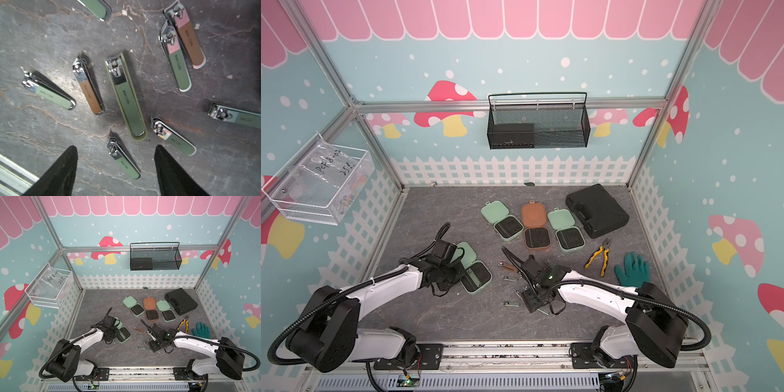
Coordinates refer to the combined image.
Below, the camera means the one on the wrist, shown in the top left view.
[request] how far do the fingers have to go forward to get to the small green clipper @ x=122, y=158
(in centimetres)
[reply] 1.8 centimetres.
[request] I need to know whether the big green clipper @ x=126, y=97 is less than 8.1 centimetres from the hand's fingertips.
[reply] Yes.
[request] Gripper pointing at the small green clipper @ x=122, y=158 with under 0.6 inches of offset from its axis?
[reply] No.
